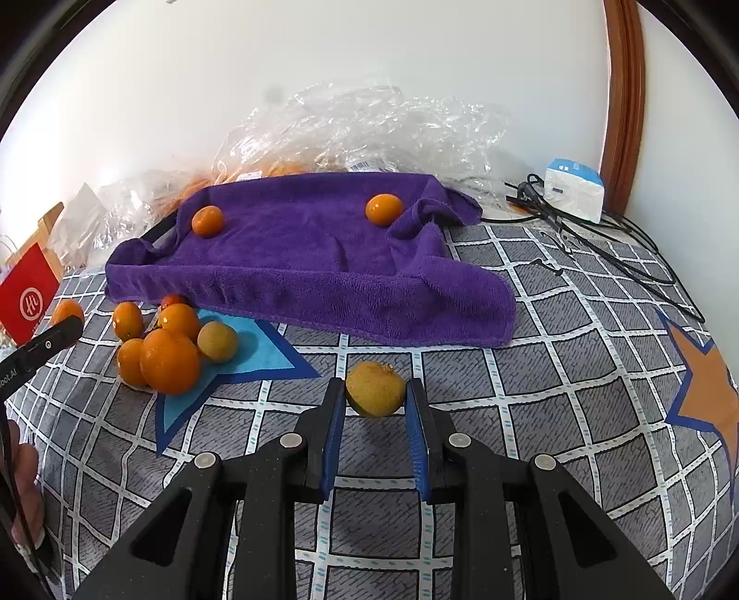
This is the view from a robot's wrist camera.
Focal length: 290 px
How far away does point 415,521 sit from the point where this was shot? Roughly is fine. Say it as you would aloud.
Answer: nine centimetres
depth from camera for point 432,95
Roughly is fine. Say it as you would aloud.
Answer: thirty-five centimetres
How distant is point 430,228 from point 428,105? Roughly is fine. Say it as you would aloud.
Answer: twenty-five centimetres
Estimate how far from the lens point 430,228 is. Roughly is fine. Say it as you would aloud.
Answer: nineteen centimetres
Give me the range from the camera to point 177,383. Roughly is fine. Say it as you would aloud.
Answer: thirteen centimetres
please estimate depth for point 428,105
Roughly is fine. Say it as you would aloud.
Answer: thirty centimetres
